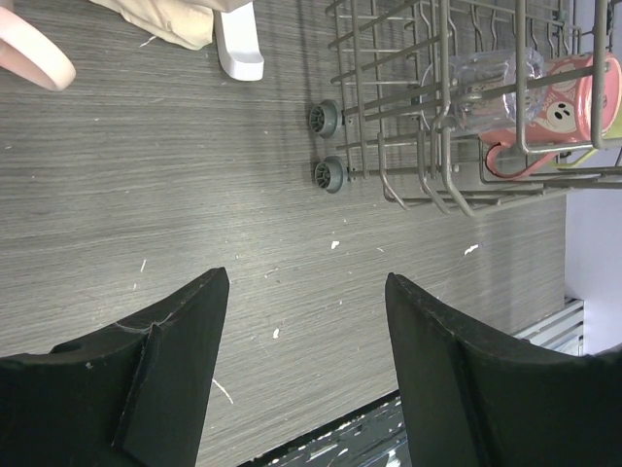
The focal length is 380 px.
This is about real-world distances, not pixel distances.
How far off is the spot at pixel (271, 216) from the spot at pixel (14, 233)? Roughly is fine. 0.19 m
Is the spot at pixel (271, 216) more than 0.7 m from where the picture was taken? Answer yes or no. No
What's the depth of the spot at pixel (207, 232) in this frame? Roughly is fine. 0.32 m
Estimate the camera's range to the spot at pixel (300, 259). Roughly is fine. 0.37 m
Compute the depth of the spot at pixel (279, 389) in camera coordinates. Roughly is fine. 0.37 m
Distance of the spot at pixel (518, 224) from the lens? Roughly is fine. 0.59 m
